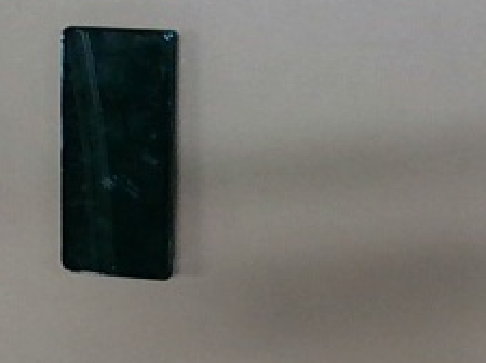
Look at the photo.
> will need to grip the black phone seen at (119, 74), how wide is it
2.9 inches
> Where along the depth axis is the black phone seen at (119, 74), counting from the camera?
20.3 inches
